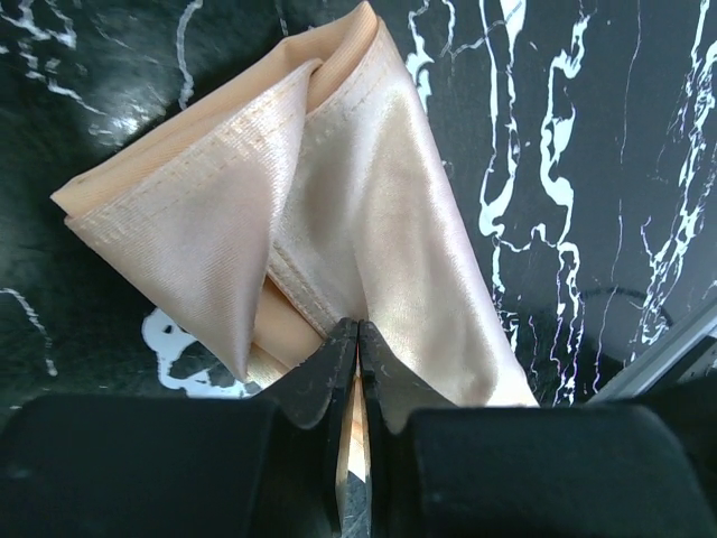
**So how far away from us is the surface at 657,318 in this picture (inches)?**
13.0 inches

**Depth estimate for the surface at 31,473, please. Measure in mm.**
31 millimeters

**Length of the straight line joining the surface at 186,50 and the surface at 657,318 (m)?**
0.361 meters

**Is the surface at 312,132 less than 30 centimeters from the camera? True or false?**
true

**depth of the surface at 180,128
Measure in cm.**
10.3 centimeters

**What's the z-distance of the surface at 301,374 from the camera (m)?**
0.093 meters

